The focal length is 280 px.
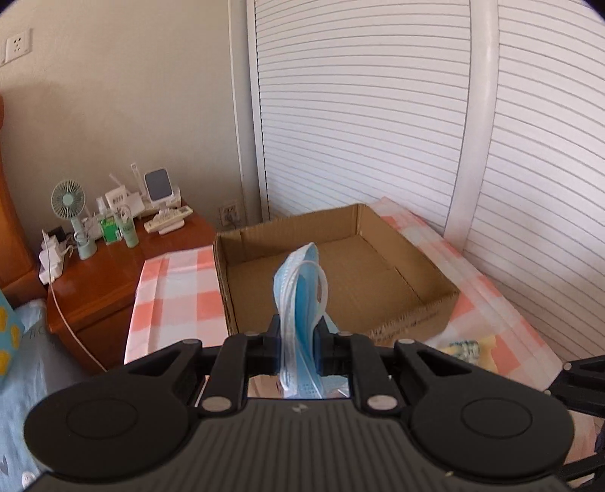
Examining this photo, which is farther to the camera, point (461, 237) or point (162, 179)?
point (162, 179)

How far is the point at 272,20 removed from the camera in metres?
0.65

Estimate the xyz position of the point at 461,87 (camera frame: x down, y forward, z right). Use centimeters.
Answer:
(-30.5, 38.8, 29.9)

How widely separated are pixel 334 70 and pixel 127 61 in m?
0.63

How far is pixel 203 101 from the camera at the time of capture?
0.83 meters

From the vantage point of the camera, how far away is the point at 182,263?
1.556 feet

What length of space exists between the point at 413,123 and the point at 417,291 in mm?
363

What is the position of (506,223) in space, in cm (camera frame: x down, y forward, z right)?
(-5.4, 40.2, 37.0)

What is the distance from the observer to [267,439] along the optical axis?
0.05 meters

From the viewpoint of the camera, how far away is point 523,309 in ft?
1.38

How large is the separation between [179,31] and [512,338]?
113.7 cm

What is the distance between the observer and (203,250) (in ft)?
1.66

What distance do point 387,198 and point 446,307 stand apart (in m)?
0.42

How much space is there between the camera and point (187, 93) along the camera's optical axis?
775 mm

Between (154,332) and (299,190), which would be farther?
(299,190)

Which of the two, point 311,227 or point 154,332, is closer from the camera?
point 154,332

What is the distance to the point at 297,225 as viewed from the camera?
1.495 ft

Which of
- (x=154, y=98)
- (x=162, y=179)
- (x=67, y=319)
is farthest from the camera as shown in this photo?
(x=154, y=98)

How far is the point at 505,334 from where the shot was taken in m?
0.31

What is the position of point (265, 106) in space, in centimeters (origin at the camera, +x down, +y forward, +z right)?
(-50.6, 87.5, -11.7)

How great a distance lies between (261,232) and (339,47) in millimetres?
502

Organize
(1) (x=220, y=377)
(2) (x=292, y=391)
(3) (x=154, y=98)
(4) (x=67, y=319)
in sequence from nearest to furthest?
(1) (x=220, y=377)
(2) (x=292, y=391)
(4) (x=67, y=319)
(3) (x=154, y=98)

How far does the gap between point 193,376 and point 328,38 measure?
75.5 cm
